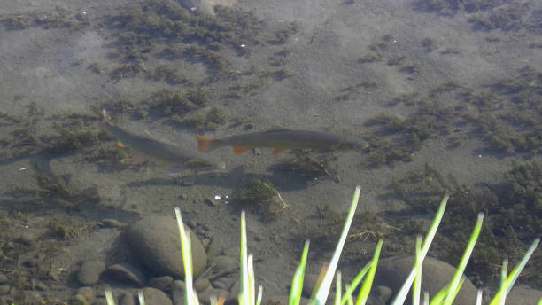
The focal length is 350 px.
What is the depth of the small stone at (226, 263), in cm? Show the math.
Endpoints: (211, 261), (237, 261)
Physical span ~ 35.3 cm
Span in pixels = 237 - 211 = 26 px
Depth = focal length * physical span / span in pixels = 350 * 35.3 / 26 = 475.2 cm
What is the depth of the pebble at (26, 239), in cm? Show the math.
Endpoints: (18, 238), (35, 238)
Physical span ~ 23.7 cm
Span in pixels = 35 - 18 = 17 px
Depth = focal length * physical span / span in pixels = 350 * 23.7 / 17 = 487.9 cm
